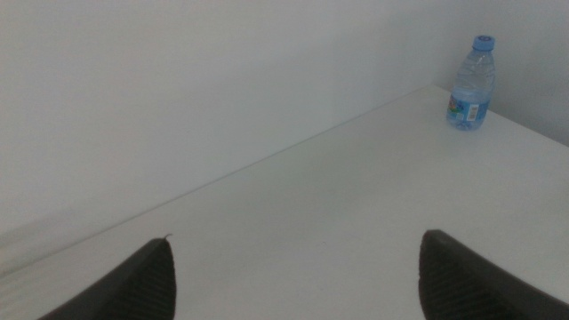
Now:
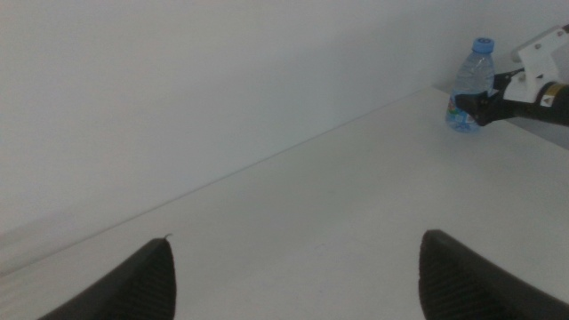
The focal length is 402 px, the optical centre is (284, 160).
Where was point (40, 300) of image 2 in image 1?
[42, 300]
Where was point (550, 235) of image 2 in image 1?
[551, 233]
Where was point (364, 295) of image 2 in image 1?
[365, 294]
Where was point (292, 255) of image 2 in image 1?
[292, 254]
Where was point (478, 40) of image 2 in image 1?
[479, 38]
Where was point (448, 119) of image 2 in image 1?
[449, 117]
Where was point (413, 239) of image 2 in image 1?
[414, 237]
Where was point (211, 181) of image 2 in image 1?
[211, 180]
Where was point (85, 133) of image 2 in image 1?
[86, 133]
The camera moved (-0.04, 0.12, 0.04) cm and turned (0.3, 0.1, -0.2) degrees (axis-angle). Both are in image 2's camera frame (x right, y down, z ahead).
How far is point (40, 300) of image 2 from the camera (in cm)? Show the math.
In image 1: (42, 300)
Lens distortion: small
Corrected for the turn = (42, 300) rotated by (-0.3, -0.1, 0.2) degrees = (40, 302)
Disparity in y = 302 − 300 = 2 px, too small to triangulate
Depth by eye ≈ 53.2 cm
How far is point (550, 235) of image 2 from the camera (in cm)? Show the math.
In image 1: (551, 233)
Lens distortion: small
Corrected for the turn = (551, 233) rotated by (-0.3, -0.1, 0.2) degrees = (550, 236)
Disparity in y = 236 − 235 = 1 px, too small to triangulate
Depth by eye ≈ 53.8 cm
